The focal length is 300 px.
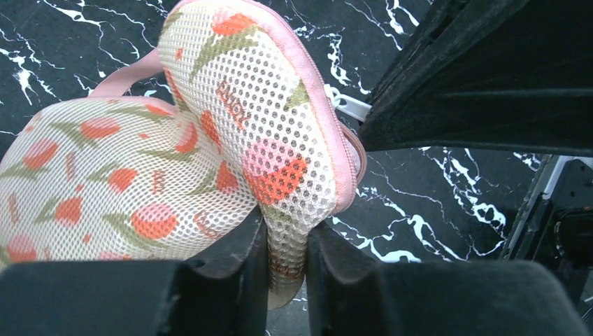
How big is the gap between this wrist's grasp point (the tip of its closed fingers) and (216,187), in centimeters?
3.6

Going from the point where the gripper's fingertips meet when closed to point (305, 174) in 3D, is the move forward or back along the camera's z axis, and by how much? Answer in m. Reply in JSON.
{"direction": "back", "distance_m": 0.045}

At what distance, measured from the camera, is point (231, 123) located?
0.388ft

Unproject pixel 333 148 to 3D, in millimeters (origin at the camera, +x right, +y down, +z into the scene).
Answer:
(15, -8, 106)

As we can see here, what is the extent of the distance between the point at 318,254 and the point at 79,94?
11.79 inches

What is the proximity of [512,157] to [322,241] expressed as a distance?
0.376m

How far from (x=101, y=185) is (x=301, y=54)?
114mm

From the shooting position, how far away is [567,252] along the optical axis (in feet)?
1.090

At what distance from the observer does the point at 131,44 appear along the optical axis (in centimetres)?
29.9

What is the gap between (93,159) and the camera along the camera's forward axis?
0.502 feet

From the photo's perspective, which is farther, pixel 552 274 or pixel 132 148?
pixel 552 274

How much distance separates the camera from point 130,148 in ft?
0.507

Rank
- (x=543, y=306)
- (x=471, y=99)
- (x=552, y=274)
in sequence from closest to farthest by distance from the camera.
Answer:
(x=543, y=306) < (x=471, y=99) < (x=552, y=274)

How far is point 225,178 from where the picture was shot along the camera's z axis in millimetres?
142

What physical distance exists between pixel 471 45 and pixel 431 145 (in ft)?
0.136

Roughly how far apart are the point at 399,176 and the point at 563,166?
22.5cm

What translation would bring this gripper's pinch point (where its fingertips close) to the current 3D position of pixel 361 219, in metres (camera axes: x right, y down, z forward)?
(0.074, 0.031, 0.159)

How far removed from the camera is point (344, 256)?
0.080 meters

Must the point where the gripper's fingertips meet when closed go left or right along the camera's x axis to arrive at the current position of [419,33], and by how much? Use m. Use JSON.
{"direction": "right", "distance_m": 0.047}

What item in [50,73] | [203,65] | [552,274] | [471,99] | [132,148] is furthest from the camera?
[552,274]

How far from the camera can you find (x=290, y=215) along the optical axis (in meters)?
0.106

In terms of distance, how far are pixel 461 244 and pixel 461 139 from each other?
266 millimetres

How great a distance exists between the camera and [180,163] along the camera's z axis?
0.491 feet

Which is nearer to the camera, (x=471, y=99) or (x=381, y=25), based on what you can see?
(x=471, y=99)

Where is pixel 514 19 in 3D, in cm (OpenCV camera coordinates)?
(5.5, -3.7, 7.4)

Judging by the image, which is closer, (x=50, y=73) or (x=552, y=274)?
(x=50, y=73)

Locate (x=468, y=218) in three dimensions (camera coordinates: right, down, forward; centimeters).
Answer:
(19.6, 5.3, 33.2)
